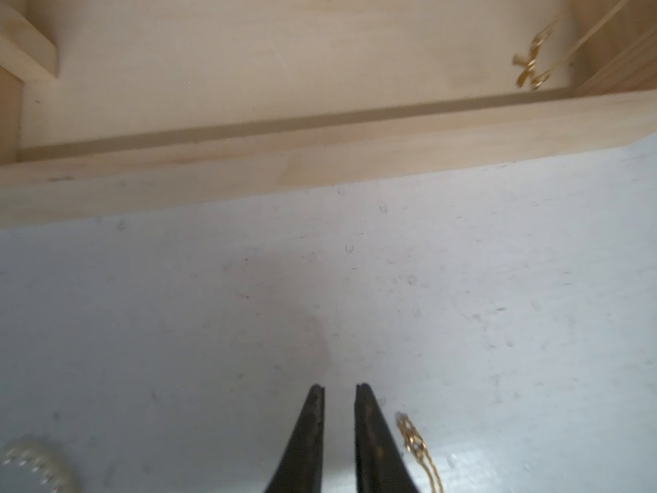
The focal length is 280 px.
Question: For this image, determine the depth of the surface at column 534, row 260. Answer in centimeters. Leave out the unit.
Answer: 12.8

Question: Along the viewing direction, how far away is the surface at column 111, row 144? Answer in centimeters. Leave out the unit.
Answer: 13.2

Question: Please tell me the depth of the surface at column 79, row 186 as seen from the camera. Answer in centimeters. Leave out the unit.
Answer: 9.9

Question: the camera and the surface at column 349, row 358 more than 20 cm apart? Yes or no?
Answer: No.

